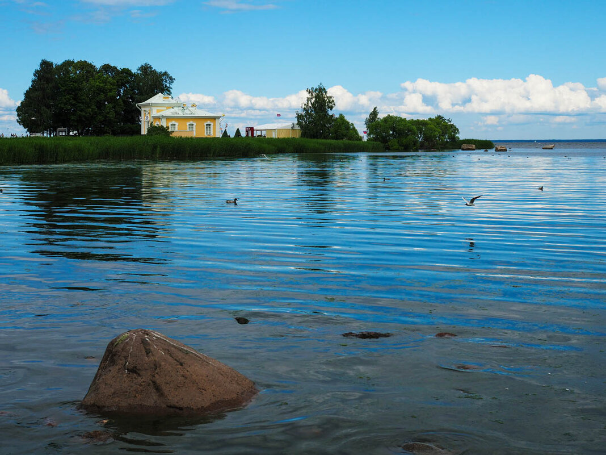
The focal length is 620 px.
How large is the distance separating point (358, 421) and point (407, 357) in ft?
4.79

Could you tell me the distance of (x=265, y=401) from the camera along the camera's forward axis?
5062mm

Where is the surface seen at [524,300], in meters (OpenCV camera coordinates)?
(2.87, 0.95, 8.10)

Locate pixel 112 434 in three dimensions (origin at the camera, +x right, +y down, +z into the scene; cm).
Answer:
(-137, 148, 446)

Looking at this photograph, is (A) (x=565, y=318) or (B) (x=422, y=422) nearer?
(B) (x=422, y=422)

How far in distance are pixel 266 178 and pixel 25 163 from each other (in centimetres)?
2432

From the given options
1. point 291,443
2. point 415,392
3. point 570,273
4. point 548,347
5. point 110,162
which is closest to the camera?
point 291,443

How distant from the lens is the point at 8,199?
22609mm

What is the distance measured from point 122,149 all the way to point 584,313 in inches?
2189

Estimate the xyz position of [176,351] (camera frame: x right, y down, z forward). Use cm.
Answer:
(-100, 98, 493)

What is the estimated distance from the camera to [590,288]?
8.76 meters

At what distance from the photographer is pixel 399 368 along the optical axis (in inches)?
226

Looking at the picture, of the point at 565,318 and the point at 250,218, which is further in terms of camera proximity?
the point at 250,218

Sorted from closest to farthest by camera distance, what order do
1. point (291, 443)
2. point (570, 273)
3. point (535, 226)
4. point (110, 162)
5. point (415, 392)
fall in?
point (291, 443), point (415, 392), point (570, 273), point (535, 226), point (110, 162)

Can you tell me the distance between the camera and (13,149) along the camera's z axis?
49.4 m

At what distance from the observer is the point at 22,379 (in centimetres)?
548

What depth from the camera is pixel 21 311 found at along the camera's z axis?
7609 millimetres

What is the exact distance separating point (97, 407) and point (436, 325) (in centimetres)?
380

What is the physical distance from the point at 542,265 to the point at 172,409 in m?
7.56

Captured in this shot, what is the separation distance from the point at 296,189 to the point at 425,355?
2238cm

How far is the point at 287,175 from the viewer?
3928cm

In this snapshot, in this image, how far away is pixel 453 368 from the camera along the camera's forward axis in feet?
18.8

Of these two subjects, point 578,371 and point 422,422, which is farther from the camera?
point 578,371
